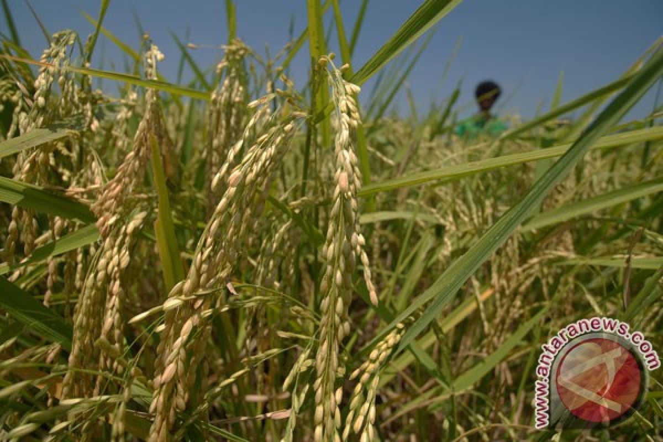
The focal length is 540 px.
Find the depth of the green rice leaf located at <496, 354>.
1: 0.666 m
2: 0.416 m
2
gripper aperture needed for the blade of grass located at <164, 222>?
0.010 m
